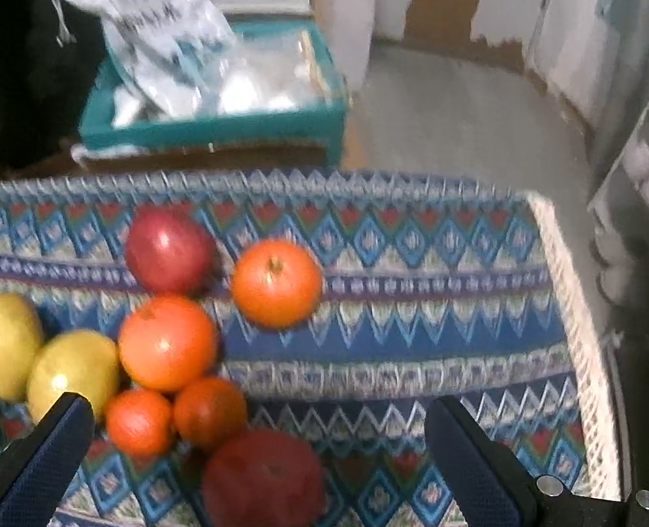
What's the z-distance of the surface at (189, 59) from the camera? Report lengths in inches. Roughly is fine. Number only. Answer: 19
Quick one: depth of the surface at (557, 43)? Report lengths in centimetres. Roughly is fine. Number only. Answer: 127
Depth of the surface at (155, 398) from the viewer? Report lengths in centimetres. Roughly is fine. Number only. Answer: 22
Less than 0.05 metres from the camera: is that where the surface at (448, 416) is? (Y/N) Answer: N
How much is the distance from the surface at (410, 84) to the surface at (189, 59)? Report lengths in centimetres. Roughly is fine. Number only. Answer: 97
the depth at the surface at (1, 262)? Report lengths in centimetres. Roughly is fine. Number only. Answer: 28
